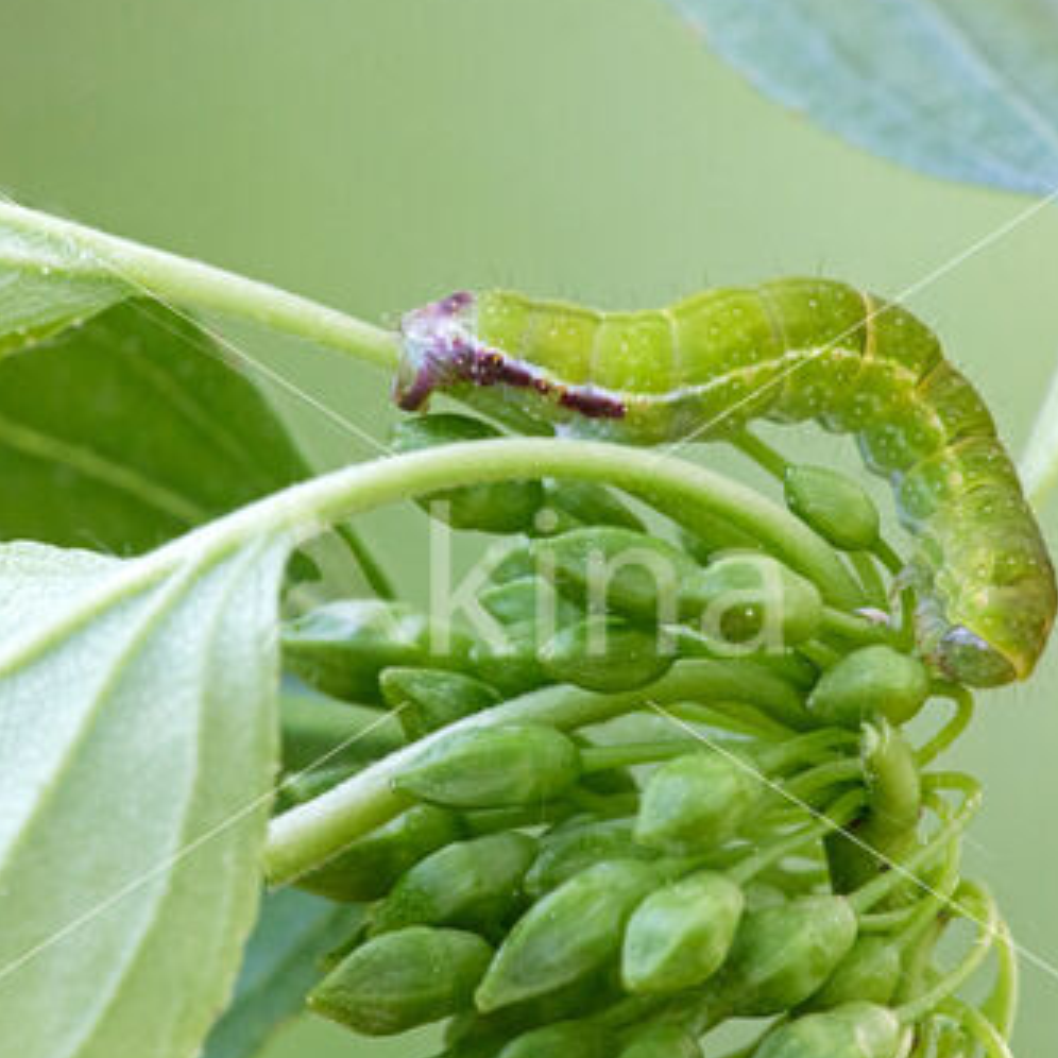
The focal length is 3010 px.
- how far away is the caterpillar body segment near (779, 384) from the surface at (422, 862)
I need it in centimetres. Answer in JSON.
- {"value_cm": 1.7}
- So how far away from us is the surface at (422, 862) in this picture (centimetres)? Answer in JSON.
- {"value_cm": 6.5}
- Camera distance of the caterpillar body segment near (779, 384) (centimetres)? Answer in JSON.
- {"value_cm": 7.5}
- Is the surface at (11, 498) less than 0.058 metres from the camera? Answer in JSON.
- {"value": false}
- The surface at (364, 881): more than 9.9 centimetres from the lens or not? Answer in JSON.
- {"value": false}
